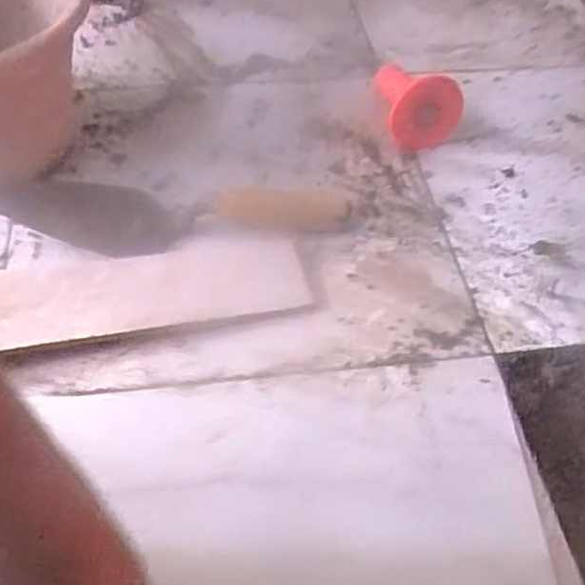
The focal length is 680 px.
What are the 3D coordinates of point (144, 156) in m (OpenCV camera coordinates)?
(-0.156, -0.142, 0.717)

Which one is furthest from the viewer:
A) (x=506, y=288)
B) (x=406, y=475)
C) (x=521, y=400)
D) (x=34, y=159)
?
(x=34, y=159)

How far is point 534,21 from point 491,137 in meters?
0.287

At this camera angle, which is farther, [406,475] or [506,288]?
[506,288]

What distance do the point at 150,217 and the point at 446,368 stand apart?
0.303m

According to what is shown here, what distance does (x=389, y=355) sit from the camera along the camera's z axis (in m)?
0.557

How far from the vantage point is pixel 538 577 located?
422mm

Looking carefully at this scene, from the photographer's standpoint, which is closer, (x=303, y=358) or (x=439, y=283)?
(x=303, y=358)

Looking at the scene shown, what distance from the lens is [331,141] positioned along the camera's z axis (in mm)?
730

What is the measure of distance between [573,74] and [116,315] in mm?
644

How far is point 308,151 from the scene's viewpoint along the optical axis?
72.2cm

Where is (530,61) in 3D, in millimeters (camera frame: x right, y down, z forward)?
(299, -289, 867)

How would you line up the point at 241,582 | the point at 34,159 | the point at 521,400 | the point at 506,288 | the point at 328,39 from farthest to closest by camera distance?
the point at 328,39 > the point at 34,159 > the point at 506,288 > the point at 521,400 > the point at 241,582

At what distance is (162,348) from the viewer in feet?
1.785

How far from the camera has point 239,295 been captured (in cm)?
58.3

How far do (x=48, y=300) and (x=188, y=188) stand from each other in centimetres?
19.5

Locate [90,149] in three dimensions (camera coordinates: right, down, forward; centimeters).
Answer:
(-21.2, -15.0, 71.7)

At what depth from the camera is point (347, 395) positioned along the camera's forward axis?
52.7 centimetres

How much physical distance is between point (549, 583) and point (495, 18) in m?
0.747

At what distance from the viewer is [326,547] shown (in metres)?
0.448

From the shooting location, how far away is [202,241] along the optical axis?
2.047ft

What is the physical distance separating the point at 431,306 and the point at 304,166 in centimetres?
21.1

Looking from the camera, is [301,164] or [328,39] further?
[328,39]
